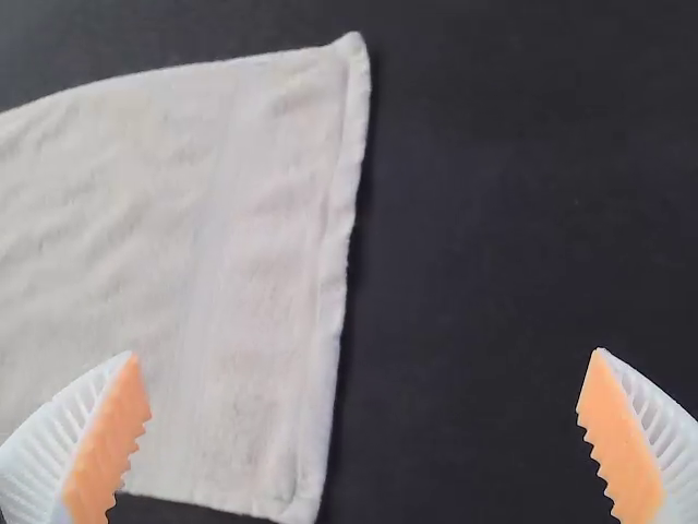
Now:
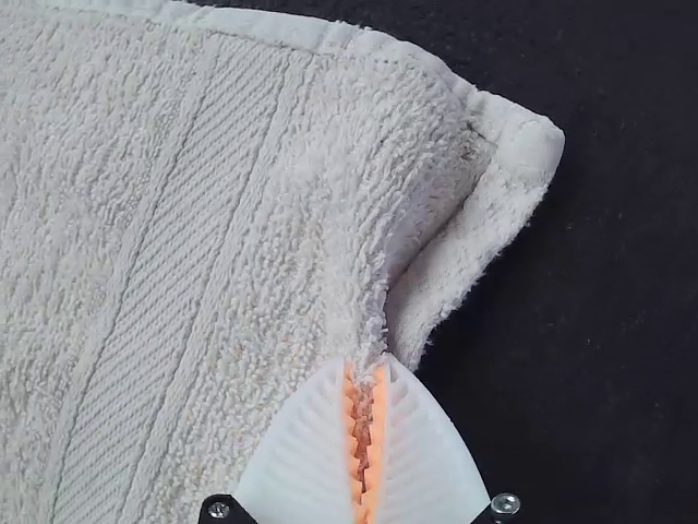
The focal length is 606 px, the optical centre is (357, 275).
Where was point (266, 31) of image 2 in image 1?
[248, 64]
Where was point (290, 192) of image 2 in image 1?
[271, 105]
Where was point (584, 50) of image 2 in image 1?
[368, 29]
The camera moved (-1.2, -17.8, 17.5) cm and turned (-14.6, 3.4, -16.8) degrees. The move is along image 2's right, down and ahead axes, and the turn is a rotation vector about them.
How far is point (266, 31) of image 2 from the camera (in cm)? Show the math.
In image 1: (248, 64)
Lens distortion: too large to triangulate
Estimated depth: about 13.7 cm
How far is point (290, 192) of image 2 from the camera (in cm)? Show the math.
In image 1: (271, 105)
Lens distortion: too large to triangulate
Estimated depth: about 12.8 cm
